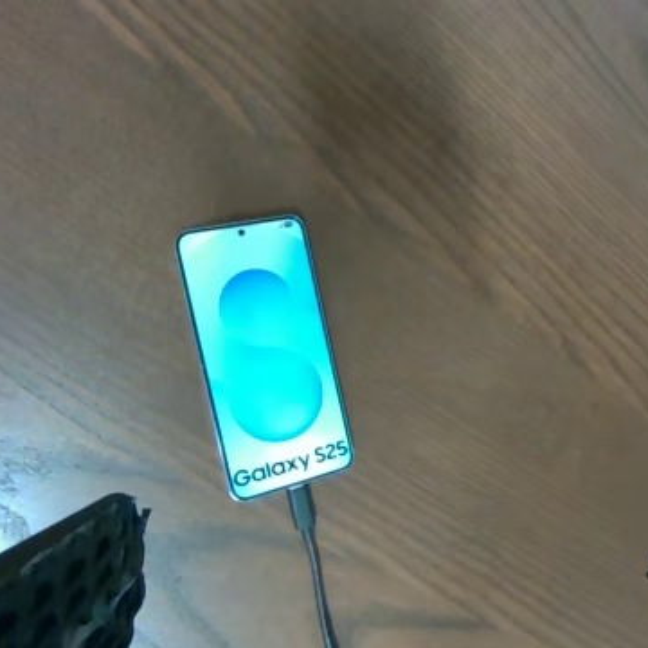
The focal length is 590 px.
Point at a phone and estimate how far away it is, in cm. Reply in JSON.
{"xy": [243, 260], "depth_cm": 31.1}
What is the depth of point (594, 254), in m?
0.42
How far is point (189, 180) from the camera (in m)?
0.31
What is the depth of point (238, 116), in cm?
32.2
